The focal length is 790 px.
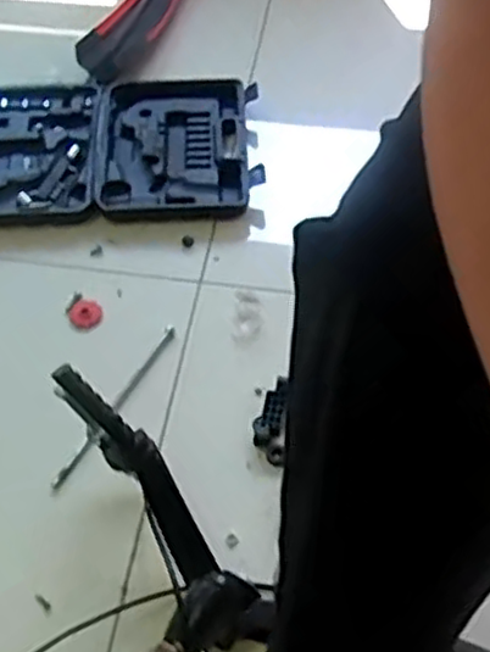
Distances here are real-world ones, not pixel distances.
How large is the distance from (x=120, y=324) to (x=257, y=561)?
30.4cm

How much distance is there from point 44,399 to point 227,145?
1.384ft

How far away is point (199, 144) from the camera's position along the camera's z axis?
1.03m

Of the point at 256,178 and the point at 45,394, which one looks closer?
the point at 45,394

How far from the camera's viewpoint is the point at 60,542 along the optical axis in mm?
719

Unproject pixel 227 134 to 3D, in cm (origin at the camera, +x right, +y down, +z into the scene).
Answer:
(-2.4, -25.2, 103.5)

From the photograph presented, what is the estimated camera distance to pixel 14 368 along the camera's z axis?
82.4 centimetres

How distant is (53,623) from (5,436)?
0.19 m

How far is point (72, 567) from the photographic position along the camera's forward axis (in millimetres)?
706

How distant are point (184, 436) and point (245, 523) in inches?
4.36

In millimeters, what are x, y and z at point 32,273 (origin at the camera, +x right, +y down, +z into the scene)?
(-242, -60, 895)

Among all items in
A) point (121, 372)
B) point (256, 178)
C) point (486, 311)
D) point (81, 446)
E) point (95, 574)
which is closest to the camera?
point (486, 311)

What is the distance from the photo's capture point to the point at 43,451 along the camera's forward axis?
770 mm

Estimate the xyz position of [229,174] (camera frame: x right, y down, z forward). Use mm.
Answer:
(-20, -192, 1000)

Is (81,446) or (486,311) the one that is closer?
(486,311)

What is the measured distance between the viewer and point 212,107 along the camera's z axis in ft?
3.49

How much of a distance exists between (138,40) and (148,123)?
0.19 meters

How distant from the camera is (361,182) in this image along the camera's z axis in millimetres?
287

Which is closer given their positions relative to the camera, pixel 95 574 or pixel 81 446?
pixel 95 574

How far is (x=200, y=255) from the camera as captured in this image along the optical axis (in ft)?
3.03

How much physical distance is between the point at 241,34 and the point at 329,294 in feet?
3.25

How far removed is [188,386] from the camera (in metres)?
0.82

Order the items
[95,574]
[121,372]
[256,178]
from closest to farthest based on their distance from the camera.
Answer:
[95,574] < [121,372] < [256,178]
